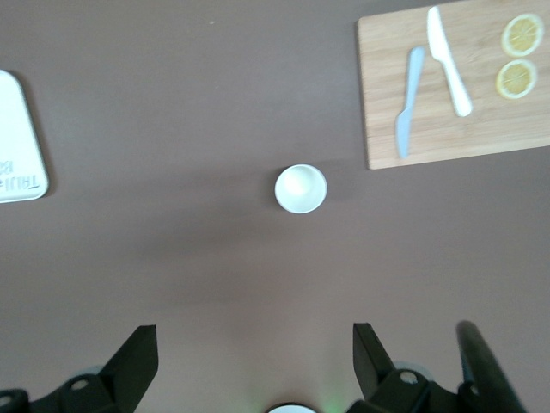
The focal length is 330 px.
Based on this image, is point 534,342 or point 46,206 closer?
point 46,206

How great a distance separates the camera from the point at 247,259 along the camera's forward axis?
24.73 inches

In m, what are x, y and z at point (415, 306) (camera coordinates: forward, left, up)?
(0.645, -0.270, -0.193)

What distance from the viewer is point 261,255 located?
62.6cm

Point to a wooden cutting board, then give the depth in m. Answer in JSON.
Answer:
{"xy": [387, 86], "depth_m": 0.535}

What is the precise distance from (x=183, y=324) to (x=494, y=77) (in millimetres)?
711

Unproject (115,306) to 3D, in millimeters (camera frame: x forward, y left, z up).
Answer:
(659, 322, -197)

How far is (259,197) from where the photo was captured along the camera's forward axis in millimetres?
599

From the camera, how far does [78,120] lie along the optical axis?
1.874ft

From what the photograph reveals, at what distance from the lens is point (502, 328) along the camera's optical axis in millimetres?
652

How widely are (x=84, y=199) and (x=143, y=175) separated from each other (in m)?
0.122

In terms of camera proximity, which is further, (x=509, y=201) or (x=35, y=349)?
(x=35, y=349)

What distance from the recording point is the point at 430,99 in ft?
1.768

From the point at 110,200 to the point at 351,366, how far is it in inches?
22.66

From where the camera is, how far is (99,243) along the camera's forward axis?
2.056 ft

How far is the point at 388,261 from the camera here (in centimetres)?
62.3

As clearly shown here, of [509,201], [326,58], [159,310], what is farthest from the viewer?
[159,310]

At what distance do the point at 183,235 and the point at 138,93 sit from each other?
25.9 cm
